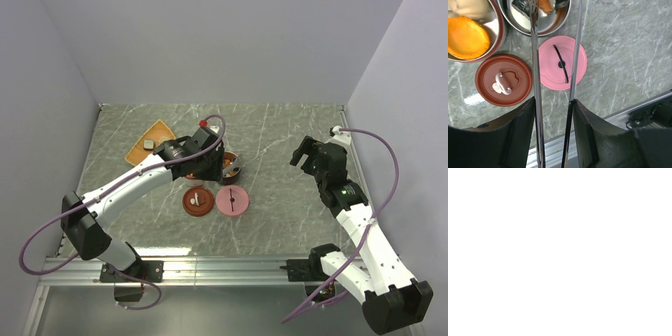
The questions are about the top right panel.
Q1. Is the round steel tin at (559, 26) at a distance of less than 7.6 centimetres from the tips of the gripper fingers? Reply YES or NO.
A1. NO

